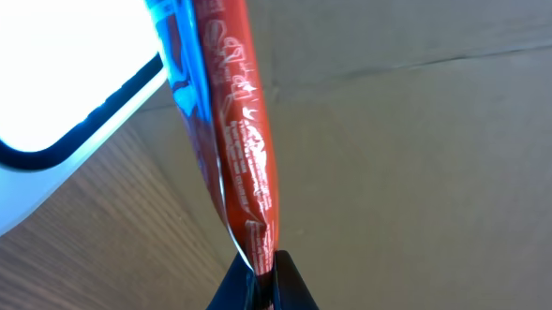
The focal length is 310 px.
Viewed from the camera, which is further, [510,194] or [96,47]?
[510,194]

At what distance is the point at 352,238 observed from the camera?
356 mm

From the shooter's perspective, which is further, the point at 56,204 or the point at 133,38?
the point at 56,204

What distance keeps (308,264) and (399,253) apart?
0.113 meters

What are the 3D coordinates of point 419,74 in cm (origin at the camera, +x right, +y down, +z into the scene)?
(10.2, -5.7, 21.7)

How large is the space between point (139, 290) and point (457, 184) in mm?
289

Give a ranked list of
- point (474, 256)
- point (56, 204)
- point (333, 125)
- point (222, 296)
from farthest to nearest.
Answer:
point (474, 256)
point (333, 125)
point (56, 204)
point (222, 296)

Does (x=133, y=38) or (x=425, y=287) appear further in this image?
(x=425, y=287)

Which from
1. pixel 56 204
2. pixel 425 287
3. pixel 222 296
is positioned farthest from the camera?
pixel 425 287

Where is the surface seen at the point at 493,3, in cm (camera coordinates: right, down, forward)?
(13.1, -9.1, 18.4)

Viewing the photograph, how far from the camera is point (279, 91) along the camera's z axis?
232 mm

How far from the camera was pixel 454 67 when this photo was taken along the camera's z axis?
21.3 centimetres

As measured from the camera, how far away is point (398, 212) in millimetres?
320

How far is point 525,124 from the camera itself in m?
0.240

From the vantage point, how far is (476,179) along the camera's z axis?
28.3 centimetres

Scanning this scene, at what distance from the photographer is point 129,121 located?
0.232m

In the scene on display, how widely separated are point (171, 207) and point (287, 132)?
12.6cm

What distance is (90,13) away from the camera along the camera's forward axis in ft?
0.329

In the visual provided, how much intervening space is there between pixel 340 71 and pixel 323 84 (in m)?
0.015

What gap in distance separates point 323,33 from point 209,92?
0.507 feet

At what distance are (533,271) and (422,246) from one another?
149 mm

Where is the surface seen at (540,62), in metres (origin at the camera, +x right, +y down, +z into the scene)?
(0.178, -0.062, 0.207)

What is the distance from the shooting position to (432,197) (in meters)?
0.302
